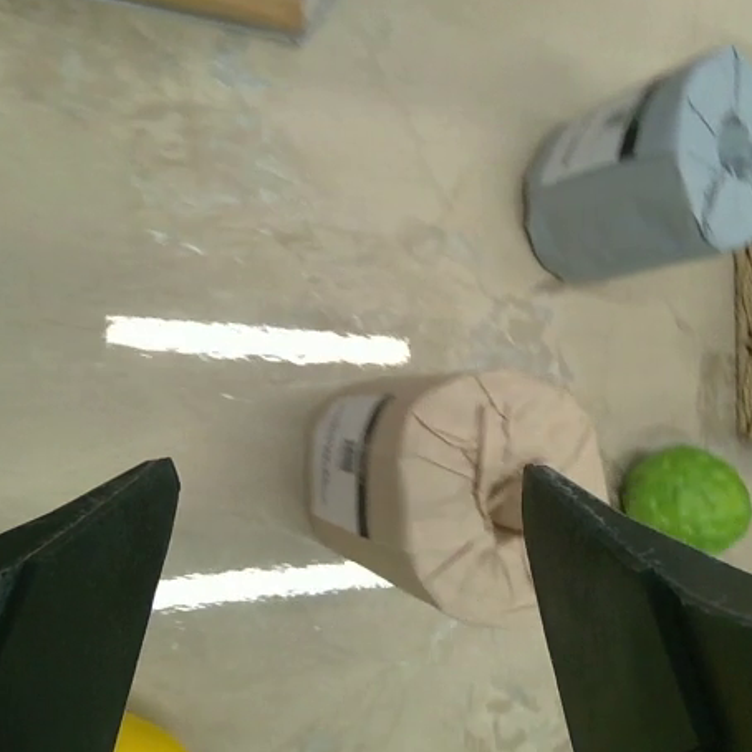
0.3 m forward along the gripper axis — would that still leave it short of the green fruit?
No
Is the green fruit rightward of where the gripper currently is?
Yes
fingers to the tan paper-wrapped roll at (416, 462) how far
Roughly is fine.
0.10 m
